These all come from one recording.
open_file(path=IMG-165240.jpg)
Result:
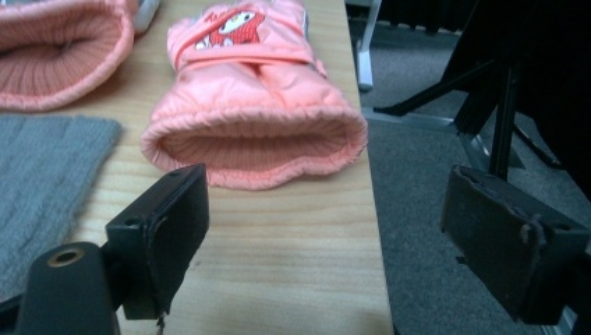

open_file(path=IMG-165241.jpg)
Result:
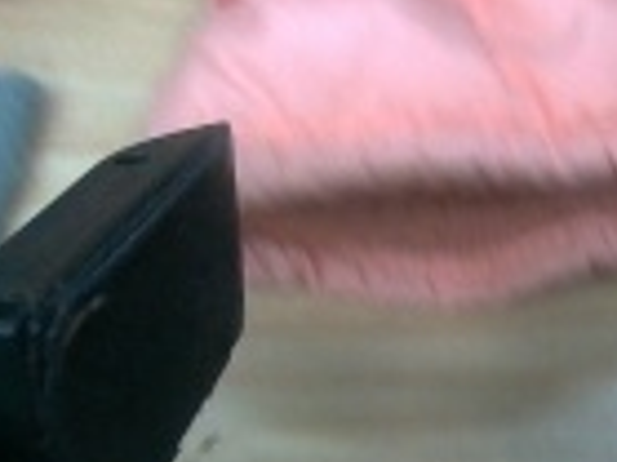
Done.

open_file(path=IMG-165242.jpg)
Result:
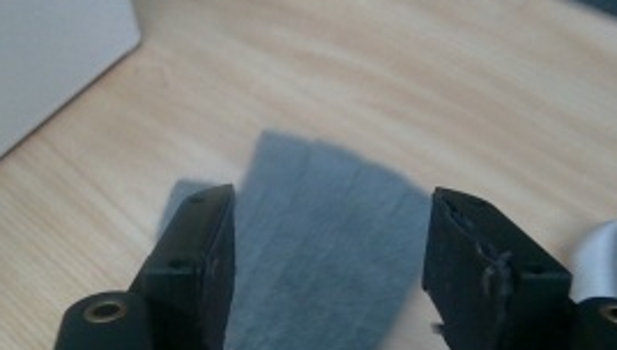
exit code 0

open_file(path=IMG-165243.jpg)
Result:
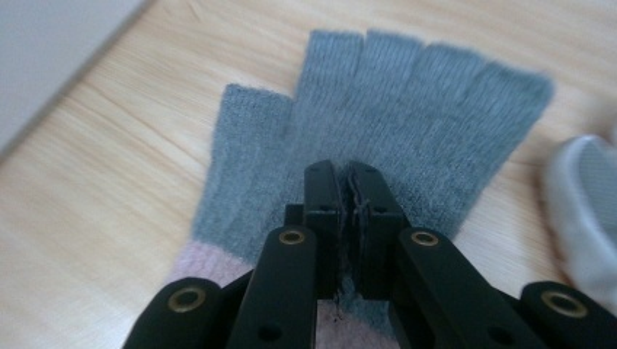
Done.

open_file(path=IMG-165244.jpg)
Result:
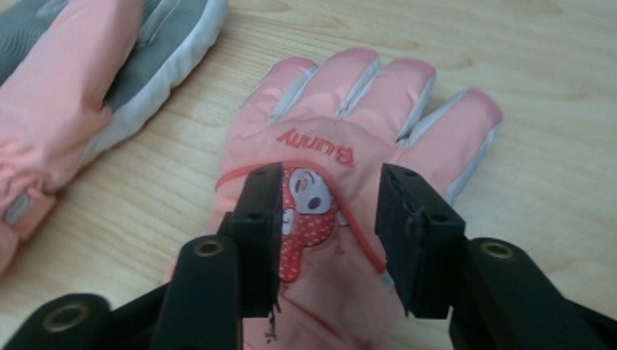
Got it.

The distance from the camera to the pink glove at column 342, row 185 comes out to 5.1 inches.
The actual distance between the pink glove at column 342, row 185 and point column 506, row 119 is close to 4.8 inches.
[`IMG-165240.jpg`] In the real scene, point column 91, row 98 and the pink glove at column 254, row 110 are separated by 5.4 inches, point to point.
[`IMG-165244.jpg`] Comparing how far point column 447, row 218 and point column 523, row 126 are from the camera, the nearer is point column 447, row 218.
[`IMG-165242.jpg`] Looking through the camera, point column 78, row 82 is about 9.5 inches away.
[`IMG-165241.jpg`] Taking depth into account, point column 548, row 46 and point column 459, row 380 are 2.3 inches apart.
